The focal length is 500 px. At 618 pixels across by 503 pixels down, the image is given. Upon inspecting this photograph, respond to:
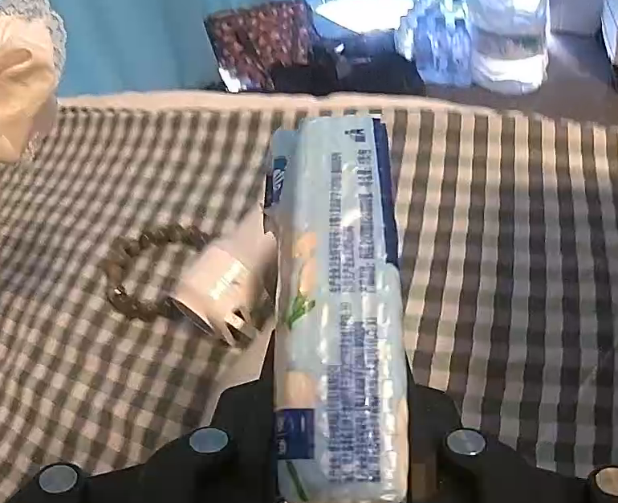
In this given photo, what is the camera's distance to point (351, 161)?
0.10 m

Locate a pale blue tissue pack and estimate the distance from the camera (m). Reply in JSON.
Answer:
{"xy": [340, 315], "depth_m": 0.086}

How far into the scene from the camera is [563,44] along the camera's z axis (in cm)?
148.2

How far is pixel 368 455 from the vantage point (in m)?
0.07

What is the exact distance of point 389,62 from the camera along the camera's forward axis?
4.630 ft

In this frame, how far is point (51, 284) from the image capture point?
32.8 centimetres

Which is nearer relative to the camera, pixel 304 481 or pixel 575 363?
pixel 304 481

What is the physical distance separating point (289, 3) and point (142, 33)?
618mm

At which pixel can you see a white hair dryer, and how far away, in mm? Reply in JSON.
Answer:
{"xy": [224, 279], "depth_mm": 265}

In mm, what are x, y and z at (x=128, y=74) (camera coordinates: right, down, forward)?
(-454, -430, 1113)

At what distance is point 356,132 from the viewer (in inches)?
4.07

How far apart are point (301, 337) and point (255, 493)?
1.11 inches

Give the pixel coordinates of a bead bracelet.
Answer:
(144, 267)

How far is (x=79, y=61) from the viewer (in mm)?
960

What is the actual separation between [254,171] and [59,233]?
169 millimetres

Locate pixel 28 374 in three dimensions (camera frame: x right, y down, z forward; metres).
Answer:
(-0.184, 0.083, 0.280)

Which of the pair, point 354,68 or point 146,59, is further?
point 354,68

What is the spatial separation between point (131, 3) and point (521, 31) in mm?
1034

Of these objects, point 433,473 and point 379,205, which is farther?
point 379,205

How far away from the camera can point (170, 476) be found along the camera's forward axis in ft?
0.23
